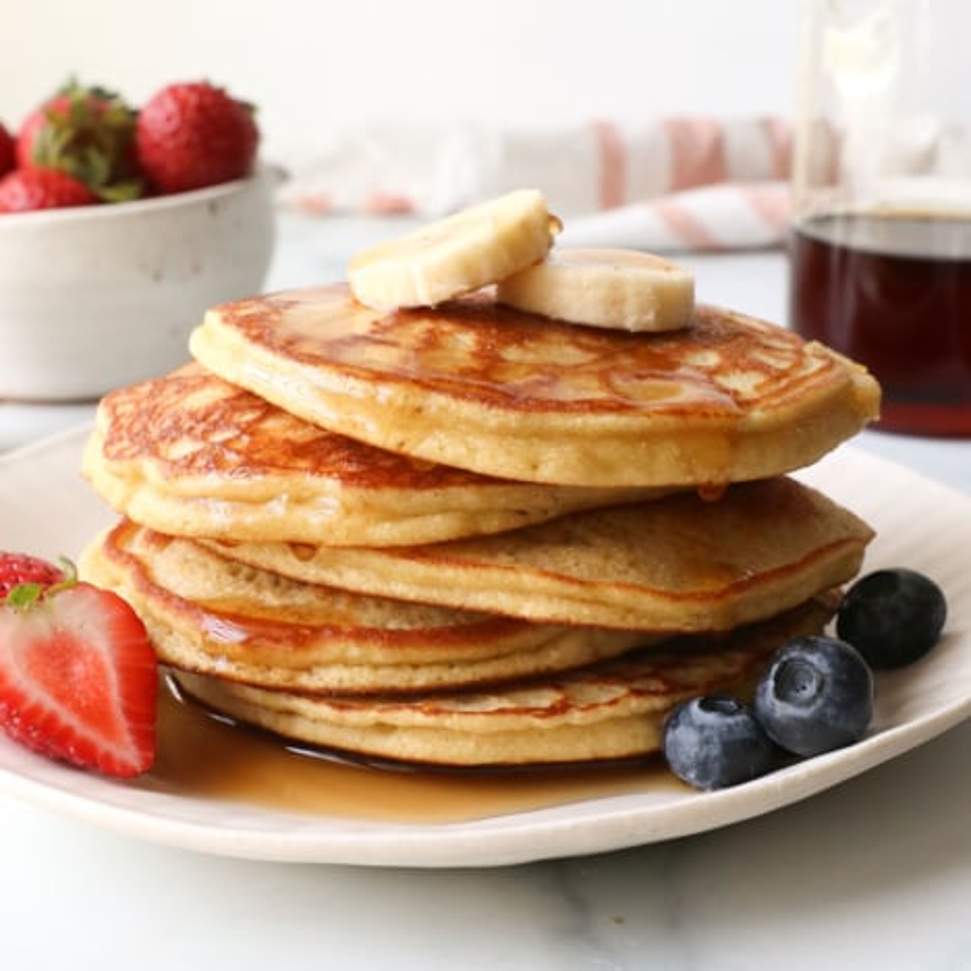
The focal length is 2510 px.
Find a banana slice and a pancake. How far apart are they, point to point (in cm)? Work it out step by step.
Banana slice: pixel (455, 254), depth ≈ 36.6 cm
Pancake: pixel (546, 391), depth ≈ 34.6 cm
Difference in the image plane ≈ 2.4 cm
Depth difference = 36.6 − 34.6 = 2.0 cm
Total distance = √(difference in the image plane² + depth difference²) = √(2.4² + 2.0²) = 3.1 cm
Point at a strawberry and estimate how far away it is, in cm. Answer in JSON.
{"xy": [196, 137], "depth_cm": 55.6}
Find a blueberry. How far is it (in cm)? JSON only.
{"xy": [814, 696], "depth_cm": 33.9}
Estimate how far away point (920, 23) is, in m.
0.510
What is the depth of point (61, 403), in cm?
57.1
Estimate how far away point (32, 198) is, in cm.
54.2
